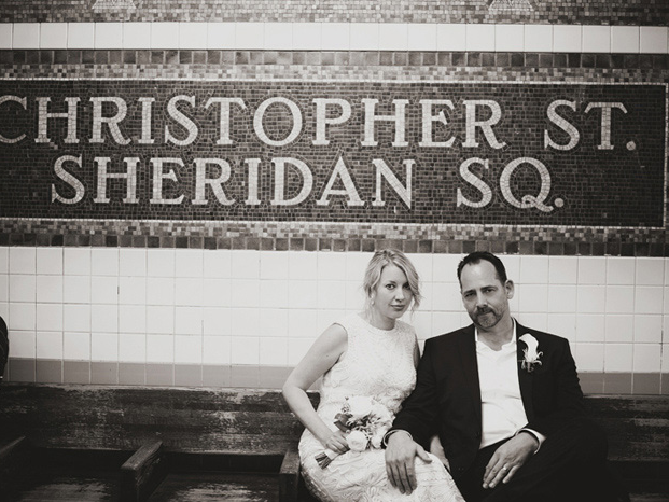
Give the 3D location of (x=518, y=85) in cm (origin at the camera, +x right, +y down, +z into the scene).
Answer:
(112, -101, 367)

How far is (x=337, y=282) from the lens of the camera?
12.1ft

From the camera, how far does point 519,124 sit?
12.0 feet

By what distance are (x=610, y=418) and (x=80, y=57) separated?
12.6 feet

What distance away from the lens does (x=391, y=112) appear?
3668mm

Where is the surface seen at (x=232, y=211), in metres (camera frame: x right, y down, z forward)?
(-0.63, -0.24, 3.68)

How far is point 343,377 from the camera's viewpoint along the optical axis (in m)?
3.10

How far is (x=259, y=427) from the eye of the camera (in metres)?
3.51

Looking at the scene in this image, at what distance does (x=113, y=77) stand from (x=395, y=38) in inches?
69.1

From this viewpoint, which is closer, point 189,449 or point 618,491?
point 618,491

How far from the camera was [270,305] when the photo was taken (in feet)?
12.1

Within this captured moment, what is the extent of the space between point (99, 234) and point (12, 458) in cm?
135

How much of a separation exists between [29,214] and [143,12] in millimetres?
1446

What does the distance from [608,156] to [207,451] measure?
9.78 ft

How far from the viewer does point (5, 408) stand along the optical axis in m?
3.51

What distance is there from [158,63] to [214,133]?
555 mm

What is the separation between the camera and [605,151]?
12.1 feet

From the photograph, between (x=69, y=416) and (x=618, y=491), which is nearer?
(x=618, y=491)

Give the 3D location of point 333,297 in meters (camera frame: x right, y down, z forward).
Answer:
(-0.01, 0.29, 3.69)

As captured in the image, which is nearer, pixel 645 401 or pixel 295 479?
pixel 295 479

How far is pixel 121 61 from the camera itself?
3678 millimetres
